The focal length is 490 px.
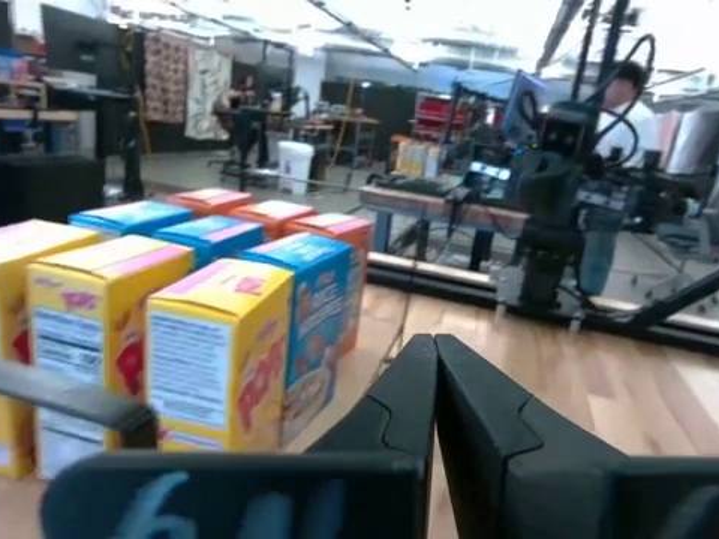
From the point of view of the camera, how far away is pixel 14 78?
11.303 feet

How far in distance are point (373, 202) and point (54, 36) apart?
3424mm

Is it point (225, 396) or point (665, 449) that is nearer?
point (225, 396)

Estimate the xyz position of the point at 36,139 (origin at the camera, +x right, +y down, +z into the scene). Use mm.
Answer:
(-2344, -945, 3692)

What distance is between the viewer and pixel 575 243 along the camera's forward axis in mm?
663

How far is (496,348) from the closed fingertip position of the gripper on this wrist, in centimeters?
52.2

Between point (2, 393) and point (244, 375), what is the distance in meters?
0.11

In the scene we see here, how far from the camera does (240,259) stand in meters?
0.28

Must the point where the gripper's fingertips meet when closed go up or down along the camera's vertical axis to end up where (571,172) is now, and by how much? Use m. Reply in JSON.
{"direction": "up", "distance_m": 0.122}

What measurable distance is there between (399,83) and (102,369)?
4.86 metres

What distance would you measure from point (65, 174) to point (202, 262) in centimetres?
353.1

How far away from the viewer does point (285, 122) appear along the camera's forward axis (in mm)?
5068

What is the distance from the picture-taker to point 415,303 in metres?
0.72

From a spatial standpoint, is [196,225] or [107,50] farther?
[107,50]

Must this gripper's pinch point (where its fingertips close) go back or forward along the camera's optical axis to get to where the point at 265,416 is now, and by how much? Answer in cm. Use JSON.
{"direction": "forward", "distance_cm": 15.7}

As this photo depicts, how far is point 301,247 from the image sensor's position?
0.32 meters

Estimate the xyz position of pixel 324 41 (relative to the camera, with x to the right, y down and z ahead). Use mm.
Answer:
(-334, -2230, 4773)

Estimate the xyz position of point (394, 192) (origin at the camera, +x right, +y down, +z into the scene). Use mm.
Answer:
(138, -295, 1861)

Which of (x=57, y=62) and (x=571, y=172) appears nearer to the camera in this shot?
(x=571, y=172)

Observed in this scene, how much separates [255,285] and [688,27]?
5.10 meters

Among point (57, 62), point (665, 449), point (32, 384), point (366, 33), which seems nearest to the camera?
point (32, 384)

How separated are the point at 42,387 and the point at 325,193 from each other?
5.01 meters

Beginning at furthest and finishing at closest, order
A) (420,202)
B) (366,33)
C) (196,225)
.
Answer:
(366,33) > (420,202) > (196,225)

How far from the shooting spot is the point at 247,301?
221 millimetres

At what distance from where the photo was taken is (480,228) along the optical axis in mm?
1738

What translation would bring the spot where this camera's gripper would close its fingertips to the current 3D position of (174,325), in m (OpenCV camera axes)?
(-0.096, 0.004, 0.102)

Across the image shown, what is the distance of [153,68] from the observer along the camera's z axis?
4.84m
